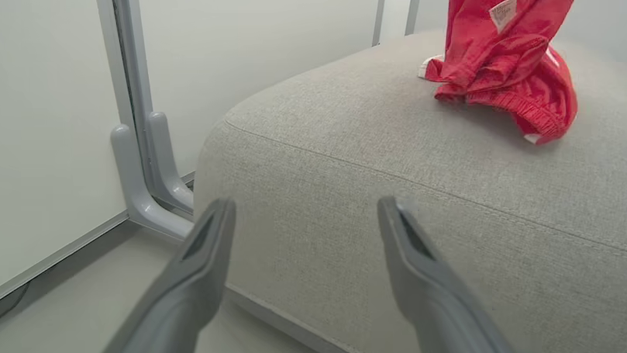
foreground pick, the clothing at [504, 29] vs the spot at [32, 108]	the clothing at [504, 29]
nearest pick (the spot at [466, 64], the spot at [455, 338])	the spot at [455, 338]
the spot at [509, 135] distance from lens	36.9 centimetres
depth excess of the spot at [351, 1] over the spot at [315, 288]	86.1 centimetres
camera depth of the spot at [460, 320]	6.2 centimetres
